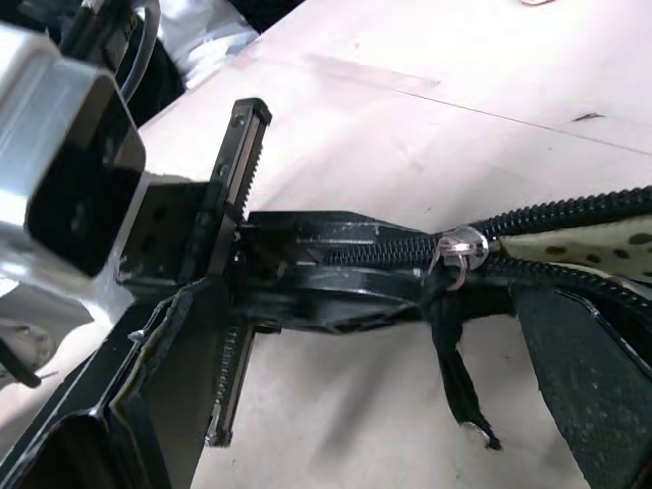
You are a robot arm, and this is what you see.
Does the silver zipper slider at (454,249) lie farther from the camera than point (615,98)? no
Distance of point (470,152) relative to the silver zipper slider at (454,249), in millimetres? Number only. 171
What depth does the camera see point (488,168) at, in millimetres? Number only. 229
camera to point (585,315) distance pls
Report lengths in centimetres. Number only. 6.8
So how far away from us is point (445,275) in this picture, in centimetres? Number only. 9.7
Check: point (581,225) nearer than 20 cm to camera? yes
